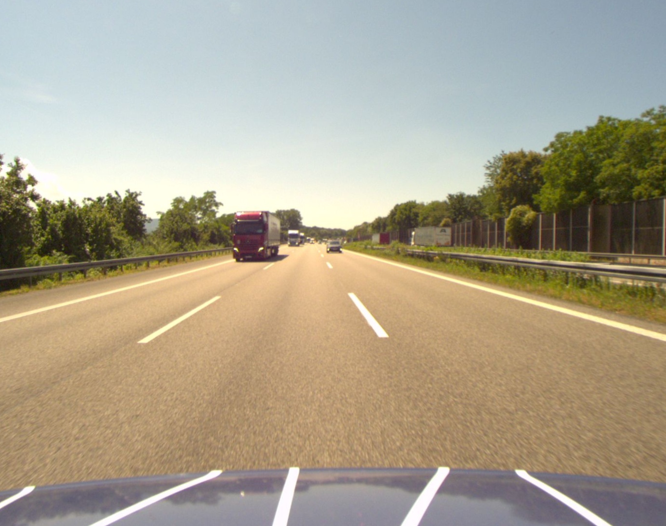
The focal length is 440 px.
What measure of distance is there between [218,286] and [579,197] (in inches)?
2059

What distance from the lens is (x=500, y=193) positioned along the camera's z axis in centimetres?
6770

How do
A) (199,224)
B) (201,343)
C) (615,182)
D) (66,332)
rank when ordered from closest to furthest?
(201,343) → (66,332) → (615,182) → (199,224)

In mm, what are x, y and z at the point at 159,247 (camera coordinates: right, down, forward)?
(-14623, -1320, 35412)

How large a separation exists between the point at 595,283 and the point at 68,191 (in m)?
22.9

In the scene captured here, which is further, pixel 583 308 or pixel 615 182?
pixel 615 182

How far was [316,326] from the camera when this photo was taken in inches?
335

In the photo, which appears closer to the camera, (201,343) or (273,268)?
(201,343)

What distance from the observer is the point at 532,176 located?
6295 cm

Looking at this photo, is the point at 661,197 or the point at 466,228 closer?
the point at 661,197

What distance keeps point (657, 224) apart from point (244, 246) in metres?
33.2

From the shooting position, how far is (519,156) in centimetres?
6470

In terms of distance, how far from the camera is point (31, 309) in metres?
11.0

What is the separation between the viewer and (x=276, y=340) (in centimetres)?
737

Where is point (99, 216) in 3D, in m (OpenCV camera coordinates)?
(-14.99, -2.93, 26.68)

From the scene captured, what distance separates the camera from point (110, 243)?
28480mm

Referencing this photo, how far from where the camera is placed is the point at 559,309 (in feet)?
33.9

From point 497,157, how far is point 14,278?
68.0m

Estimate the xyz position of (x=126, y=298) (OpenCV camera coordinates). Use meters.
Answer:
(-6.36, 1.08, 12.92)

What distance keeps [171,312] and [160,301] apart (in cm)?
234

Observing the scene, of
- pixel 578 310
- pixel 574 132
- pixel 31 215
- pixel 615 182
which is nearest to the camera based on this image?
pixel 578 310

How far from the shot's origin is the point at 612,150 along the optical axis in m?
49.9

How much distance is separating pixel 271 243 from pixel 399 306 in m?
26.7
